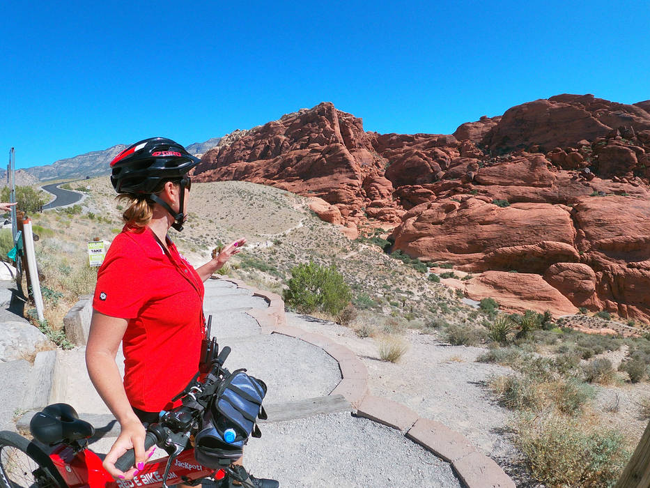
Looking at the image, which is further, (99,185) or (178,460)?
(99,185)

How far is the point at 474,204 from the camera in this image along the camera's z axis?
105 feet

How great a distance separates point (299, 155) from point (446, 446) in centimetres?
5700

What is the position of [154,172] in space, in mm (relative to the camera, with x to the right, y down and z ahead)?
(-746, -313, 1549)

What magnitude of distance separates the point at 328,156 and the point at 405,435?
52334 mm

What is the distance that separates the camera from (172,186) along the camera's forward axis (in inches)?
63.6

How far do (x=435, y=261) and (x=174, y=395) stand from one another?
31.0 meters

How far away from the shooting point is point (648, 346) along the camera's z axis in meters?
13.4

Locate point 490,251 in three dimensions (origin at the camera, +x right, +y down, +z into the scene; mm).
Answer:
(13558, 587, 28821)

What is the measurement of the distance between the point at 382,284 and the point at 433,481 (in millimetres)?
21539

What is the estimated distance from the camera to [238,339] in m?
6.45

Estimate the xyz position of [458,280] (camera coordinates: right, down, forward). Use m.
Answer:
(10.30, 2.80, 27.15)

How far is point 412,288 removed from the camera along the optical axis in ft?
79.6

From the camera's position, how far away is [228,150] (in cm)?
7954

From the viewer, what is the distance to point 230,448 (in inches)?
56.1

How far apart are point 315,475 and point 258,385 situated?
2210 mm

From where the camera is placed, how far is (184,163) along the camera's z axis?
5.52 feet

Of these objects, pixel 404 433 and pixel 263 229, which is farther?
pixel 263 229

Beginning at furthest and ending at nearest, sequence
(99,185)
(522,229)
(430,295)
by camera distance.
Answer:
1. (99,185)
2. (522,229)
3. (430,295)

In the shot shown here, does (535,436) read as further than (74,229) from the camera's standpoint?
No

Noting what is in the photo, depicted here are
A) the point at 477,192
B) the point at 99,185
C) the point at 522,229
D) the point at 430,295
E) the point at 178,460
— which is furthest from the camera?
the point at 99,185

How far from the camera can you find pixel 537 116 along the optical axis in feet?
160

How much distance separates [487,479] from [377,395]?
7.27 ft
